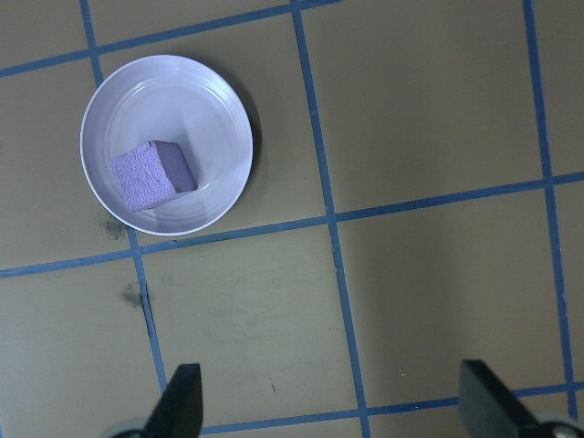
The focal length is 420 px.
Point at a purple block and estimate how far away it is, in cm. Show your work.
Location: (152, 173)
Opposite edges: (121, 187), (185, 160)
Size in the image = sqrt((185 - 121)^2 + (187 - 160)^2) = 69 px
True size ≈ 7.6 cm
Distance = focal length * true size / size in the image = 420 * 7.6 / 69 = 46.3 cm
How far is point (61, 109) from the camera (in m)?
0.502
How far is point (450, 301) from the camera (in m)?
0.485
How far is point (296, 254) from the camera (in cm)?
49.5
